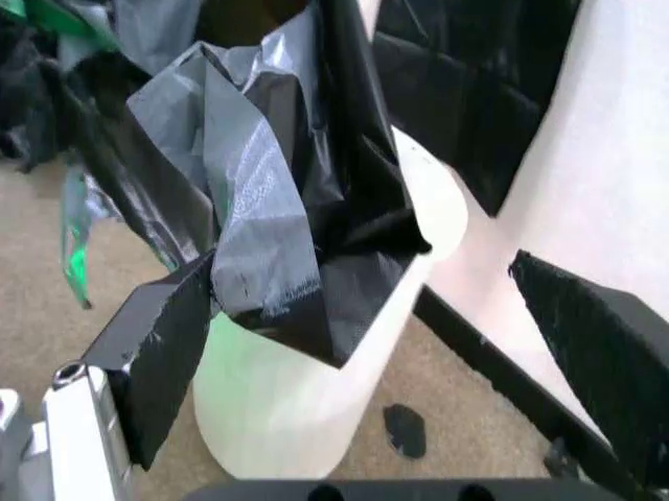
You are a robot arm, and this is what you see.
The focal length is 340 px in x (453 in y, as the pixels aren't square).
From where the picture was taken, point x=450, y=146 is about 20 inches away.
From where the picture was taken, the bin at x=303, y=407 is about 12 inches away.
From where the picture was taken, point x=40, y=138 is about 22 inches away.
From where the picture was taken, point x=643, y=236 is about 16 inches away.
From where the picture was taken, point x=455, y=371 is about 22 inches away.
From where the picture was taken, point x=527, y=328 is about 20 inches away.
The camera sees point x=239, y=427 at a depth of 12 inches.
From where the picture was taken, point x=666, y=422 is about 3 inches away.
